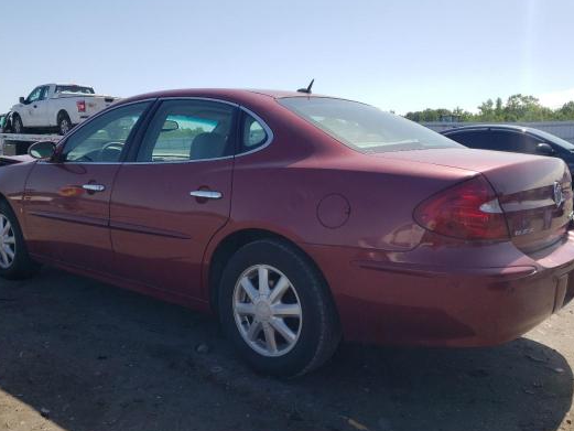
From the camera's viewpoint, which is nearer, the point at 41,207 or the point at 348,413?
the point at 348,413

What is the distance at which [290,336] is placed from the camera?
2.96m

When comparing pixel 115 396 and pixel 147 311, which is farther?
pixel 147 311

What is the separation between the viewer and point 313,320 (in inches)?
112

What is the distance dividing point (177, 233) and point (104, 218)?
30.3 inches

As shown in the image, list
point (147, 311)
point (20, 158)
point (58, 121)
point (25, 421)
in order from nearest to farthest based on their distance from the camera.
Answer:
point (25, 421)
point (147, 311)
point (20, 158)
point (58, 121)

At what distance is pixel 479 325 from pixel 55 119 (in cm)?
1521

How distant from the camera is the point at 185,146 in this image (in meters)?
3.54

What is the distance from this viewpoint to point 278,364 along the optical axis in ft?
9.92

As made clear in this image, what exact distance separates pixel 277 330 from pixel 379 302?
2.13 feet

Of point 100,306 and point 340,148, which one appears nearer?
point 340,148

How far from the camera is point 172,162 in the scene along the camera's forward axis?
3515 millimetres

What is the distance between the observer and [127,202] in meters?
3.68

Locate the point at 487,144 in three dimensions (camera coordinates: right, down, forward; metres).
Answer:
(3.31, -1.17, 9.31)

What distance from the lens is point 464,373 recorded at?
3.25 m

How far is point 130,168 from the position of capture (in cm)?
375

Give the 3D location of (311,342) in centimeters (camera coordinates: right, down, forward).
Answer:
(12, 65, 286)

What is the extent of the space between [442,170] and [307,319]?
0.99 meters

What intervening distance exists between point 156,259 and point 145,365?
66 centimetres

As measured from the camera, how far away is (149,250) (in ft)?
11.7

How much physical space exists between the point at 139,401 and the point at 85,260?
159cm

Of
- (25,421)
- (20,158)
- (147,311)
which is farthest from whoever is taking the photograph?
(20,158)

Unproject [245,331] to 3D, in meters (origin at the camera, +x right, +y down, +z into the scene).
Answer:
(-0.24, 0.66, 3.18)
